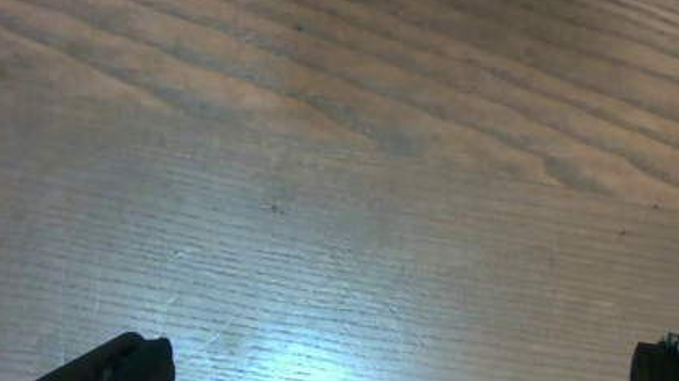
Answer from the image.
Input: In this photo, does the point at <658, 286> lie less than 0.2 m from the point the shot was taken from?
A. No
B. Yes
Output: A.
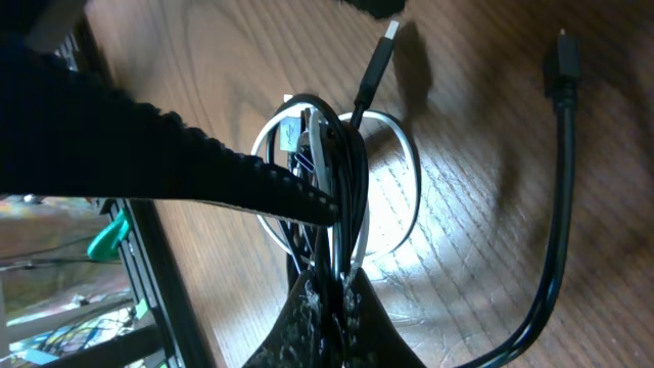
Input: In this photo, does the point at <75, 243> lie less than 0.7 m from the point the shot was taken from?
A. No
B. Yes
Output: A.
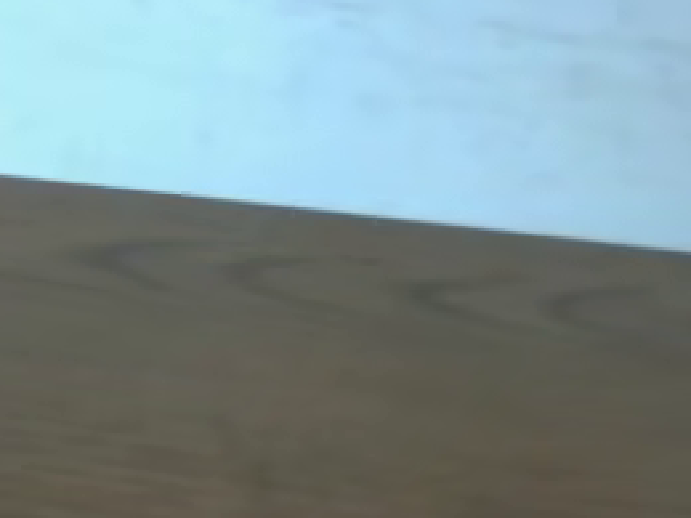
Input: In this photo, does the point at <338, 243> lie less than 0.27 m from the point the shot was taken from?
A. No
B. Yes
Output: A.
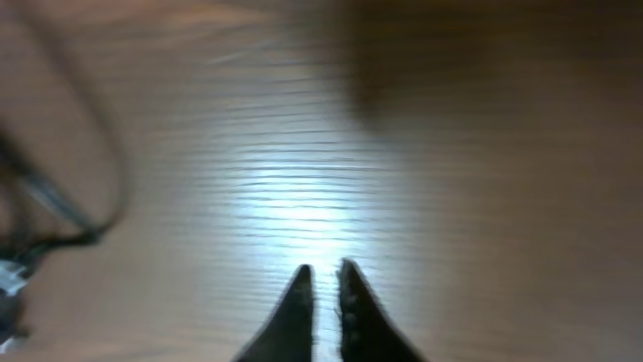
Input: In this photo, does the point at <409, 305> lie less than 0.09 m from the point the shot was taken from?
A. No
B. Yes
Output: A.
